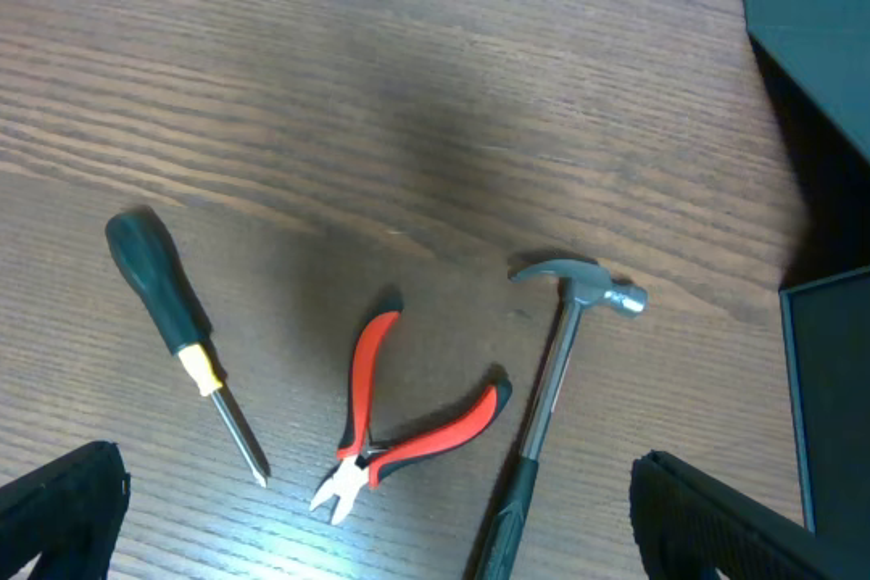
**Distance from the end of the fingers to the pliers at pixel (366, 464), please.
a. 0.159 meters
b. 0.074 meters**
a.

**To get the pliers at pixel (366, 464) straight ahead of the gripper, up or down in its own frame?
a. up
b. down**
b.

